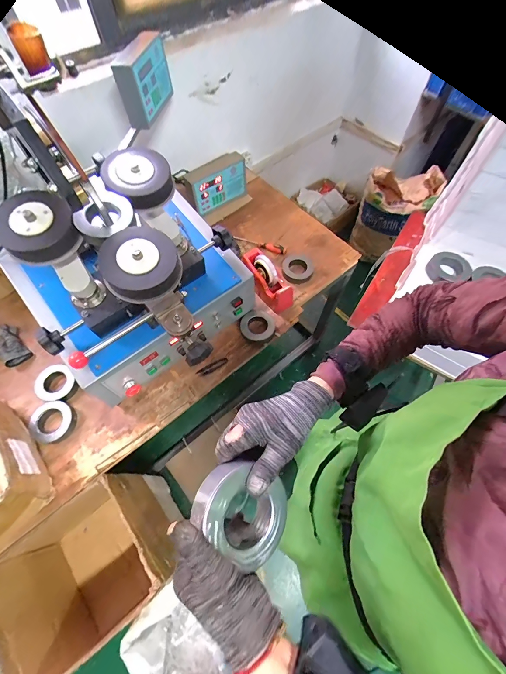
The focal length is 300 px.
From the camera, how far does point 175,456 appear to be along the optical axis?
1.31m

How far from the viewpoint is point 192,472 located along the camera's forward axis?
4.303 feet

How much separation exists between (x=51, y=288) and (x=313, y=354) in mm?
1265

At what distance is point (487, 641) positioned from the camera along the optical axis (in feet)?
0.60

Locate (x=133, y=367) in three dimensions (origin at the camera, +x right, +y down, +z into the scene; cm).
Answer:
(-30.6, 7.8, 76.0)

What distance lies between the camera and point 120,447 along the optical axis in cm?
77.0

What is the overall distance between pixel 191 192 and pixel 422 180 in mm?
1097

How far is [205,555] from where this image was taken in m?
0.27

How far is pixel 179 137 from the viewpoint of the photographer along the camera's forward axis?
1319mm

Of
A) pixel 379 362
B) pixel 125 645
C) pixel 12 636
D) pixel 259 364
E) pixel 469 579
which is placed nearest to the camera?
pixel 469 579

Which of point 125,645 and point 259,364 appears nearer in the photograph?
point 125,645

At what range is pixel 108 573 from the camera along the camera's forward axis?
2.985ft

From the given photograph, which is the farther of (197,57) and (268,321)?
(197,57)

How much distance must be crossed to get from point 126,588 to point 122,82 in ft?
4.74

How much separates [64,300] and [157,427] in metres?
0.40

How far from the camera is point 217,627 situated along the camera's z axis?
0.25 metres

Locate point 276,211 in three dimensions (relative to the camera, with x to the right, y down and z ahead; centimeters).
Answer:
(8.6, -45.2, 107.1)

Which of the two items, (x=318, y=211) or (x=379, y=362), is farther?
(x=318, y=211)

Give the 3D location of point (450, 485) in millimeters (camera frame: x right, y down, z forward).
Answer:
(160, 121, 241)

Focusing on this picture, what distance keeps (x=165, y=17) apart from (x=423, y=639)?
4.755 ft

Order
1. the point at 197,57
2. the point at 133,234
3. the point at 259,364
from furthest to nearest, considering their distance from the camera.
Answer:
the point at 259,364
the point at 197,57
the point at 133,234

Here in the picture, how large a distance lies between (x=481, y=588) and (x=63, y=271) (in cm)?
73.5

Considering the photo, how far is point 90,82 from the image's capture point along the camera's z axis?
0.82 metres
